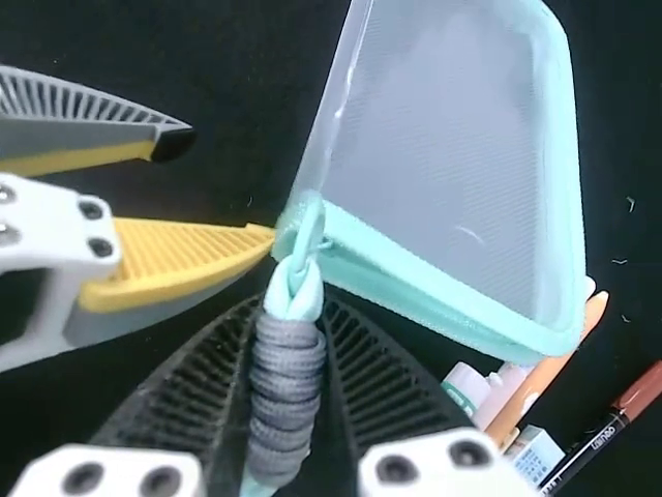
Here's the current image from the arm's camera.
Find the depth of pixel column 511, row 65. That's 27.3 centimeters.
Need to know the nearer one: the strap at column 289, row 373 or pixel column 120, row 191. The strap at column 289, row 373 is nearer.
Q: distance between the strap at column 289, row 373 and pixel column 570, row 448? 19.0 centimeters
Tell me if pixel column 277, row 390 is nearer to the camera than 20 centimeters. yep
